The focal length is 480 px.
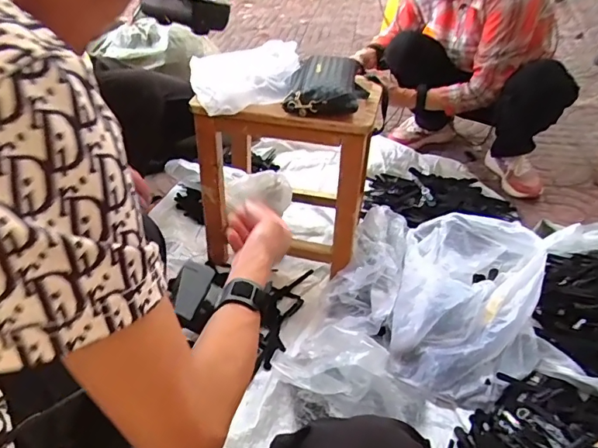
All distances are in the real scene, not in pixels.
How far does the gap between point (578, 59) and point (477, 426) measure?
1451mm

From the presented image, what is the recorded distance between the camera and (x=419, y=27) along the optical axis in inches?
49.58

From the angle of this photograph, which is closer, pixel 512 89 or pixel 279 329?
pixel 279 329

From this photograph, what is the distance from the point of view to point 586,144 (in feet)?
4.635

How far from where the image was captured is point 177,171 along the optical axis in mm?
997

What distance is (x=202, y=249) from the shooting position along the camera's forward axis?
3.496ft

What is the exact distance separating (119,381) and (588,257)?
96.6cm

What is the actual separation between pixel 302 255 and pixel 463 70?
0.632 meters

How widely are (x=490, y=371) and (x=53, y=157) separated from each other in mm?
797

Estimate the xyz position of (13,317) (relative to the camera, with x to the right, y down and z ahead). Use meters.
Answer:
(-0.137, 0.045, 0.220)

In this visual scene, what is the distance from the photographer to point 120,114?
1.166m

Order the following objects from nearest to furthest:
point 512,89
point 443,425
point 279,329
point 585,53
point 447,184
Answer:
point 443,425, point 279,329, point 512,89, point 447,184, point 585,53

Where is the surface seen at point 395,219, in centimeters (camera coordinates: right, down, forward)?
(20.3, -0.9, 104.5)

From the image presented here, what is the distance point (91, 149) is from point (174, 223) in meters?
0.906

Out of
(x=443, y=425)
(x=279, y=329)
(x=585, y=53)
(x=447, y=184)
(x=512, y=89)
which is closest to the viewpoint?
(x=443, y=425)

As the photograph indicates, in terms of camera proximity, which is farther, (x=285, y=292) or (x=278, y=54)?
(x=285, y=292)

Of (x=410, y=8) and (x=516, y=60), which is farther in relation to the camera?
(x=410, y=8)

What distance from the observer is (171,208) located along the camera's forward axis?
1179 mm

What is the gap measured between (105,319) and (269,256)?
0.262 m

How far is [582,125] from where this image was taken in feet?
4.851

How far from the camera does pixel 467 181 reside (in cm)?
122.7

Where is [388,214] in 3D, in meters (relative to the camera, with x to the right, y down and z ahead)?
(0.193, -0.021, 1.059)

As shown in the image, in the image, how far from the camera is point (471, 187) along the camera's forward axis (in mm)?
1205
